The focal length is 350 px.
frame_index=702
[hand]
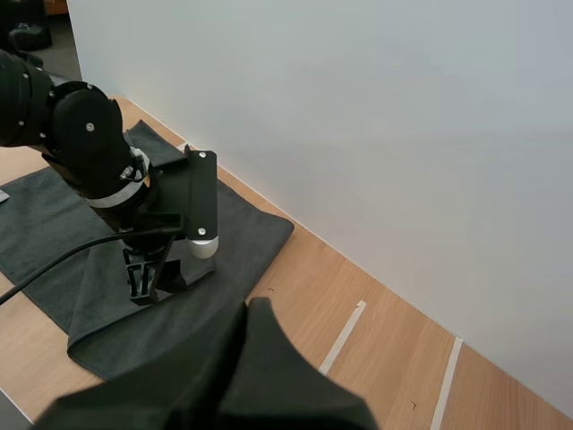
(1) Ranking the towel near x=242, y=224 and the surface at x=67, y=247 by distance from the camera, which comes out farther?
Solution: towel near x=242, y=224
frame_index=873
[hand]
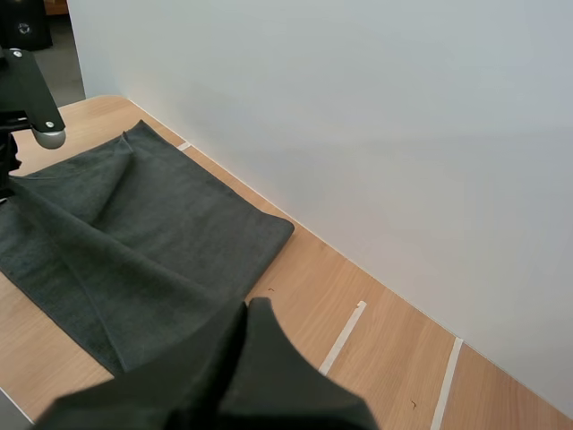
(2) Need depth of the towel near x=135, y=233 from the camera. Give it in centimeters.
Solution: 51.8
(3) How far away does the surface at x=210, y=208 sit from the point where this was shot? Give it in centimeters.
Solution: 59.5
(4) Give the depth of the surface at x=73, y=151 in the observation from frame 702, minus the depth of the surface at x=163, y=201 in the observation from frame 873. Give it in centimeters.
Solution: -33.5
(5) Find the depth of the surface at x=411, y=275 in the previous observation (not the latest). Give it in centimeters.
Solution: 55.9
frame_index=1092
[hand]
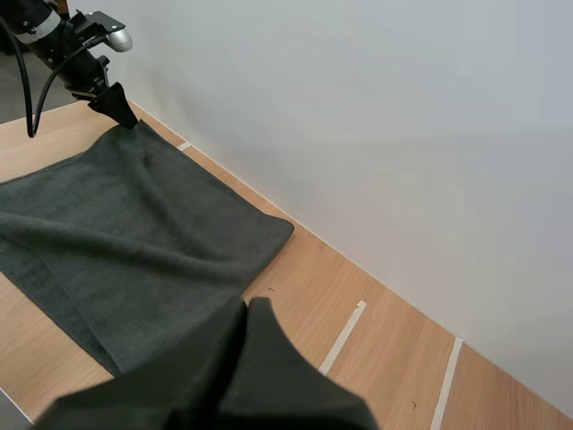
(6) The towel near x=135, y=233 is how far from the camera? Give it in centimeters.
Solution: 51.9
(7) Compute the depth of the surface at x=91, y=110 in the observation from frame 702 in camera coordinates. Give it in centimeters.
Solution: 23.9
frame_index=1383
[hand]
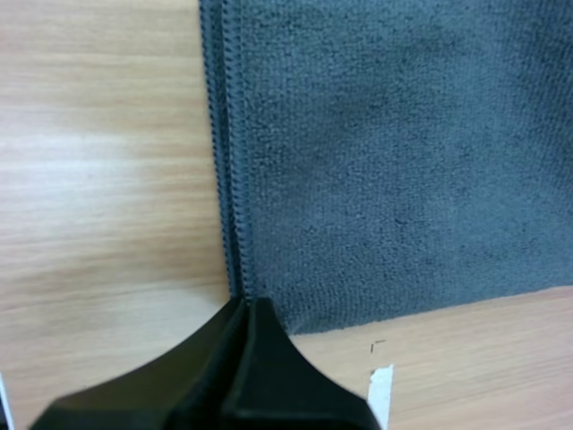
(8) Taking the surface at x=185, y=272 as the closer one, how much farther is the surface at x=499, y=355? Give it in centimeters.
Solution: 5.5
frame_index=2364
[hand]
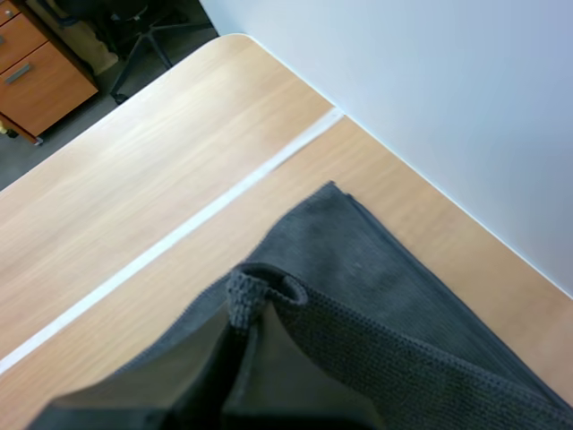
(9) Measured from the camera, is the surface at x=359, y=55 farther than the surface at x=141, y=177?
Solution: no
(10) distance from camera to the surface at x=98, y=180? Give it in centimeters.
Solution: 35.5
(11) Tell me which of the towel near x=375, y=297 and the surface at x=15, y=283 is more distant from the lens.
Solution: surface at x=15, y=283
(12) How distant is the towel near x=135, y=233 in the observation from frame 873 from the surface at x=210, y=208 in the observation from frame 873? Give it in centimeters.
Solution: 12.8
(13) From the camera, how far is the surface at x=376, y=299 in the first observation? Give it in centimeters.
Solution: 57.7
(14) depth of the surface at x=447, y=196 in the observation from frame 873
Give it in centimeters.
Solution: 45.5
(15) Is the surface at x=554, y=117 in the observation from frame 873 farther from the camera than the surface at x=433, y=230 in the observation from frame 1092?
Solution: no
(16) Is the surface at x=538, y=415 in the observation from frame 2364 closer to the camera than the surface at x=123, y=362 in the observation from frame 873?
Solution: yes
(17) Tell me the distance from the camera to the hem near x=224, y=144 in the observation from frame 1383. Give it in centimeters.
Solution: 11.4
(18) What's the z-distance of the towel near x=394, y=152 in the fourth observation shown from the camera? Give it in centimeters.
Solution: 12.8
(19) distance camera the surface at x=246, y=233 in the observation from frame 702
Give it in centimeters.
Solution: 57.9
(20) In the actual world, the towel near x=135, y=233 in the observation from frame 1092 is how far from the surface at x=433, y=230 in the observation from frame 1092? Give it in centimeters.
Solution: 43.7
